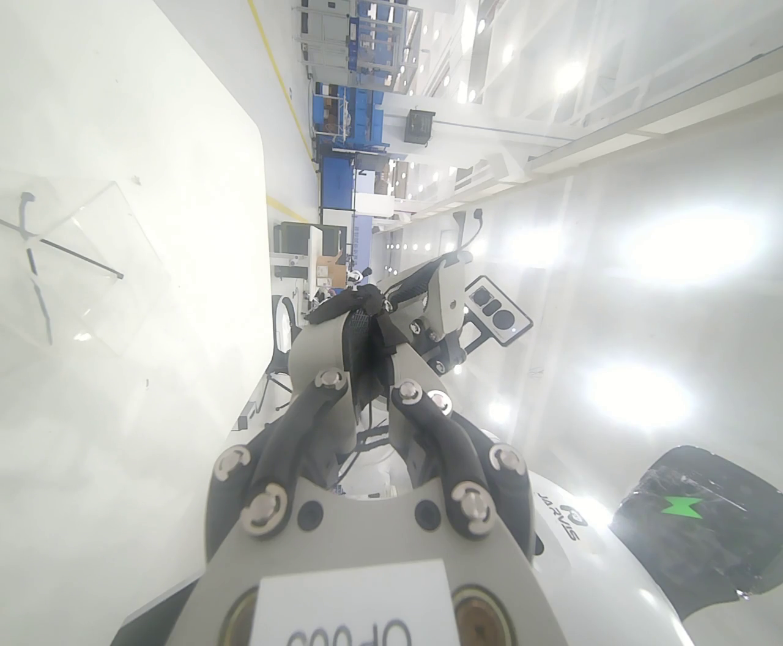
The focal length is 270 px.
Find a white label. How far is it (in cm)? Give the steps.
Position in the image: (398, 604)
Opposite edges: (257, 603), (451, 603)
Apparent size = 451 - 257 = 194 px
Physical size ≈ 3.6 cm
Depth = focal length · physical size / apparent size = 270 · 3.6 / 194 = 5.0 cm
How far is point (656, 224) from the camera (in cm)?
325.2
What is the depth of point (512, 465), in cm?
7.3
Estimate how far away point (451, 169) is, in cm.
600.8
